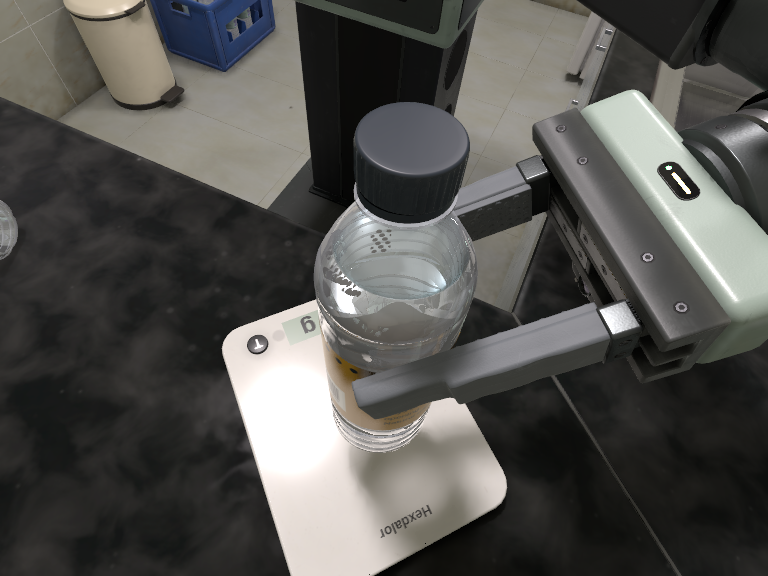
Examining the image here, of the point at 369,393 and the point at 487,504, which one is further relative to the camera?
the point at 487,504

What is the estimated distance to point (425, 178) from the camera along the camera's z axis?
11.5 cm

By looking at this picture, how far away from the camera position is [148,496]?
13.38 inches

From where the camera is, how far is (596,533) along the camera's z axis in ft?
1.13

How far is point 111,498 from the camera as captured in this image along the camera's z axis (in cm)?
33.8

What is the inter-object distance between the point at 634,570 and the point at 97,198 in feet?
1.97

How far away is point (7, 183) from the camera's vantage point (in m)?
0.49

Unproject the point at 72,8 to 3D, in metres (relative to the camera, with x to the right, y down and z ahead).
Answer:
(-1.004, -0.901, 1.454)

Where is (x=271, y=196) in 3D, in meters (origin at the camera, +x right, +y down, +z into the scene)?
(-0.389, -0.317, 1.561)

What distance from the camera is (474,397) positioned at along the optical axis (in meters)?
0.18

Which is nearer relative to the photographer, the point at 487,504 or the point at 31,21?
the point at 487,504

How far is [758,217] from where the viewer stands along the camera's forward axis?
155 mm

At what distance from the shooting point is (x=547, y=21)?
2287mm

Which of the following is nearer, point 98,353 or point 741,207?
point 741,207

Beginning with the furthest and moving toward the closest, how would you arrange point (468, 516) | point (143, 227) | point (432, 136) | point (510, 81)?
1. point (510, 81)
2. point (143, 227)
3. point (468, 516)
4. point (432, 136)

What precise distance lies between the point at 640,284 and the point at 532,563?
27.1cm

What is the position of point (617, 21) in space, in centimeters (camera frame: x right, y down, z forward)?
(12.8, -14.6, 24.8)

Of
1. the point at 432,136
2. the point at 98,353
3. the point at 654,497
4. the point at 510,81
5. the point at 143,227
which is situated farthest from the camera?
the point at 510,81

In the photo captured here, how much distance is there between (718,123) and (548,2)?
2.72 m

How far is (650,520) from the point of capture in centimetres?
35.2

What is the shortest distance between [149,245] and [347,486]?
311mm

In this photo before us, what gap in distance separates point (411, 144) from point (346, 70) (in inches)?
33.64

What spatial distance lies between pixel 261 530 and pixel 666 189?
33.4 centimetres
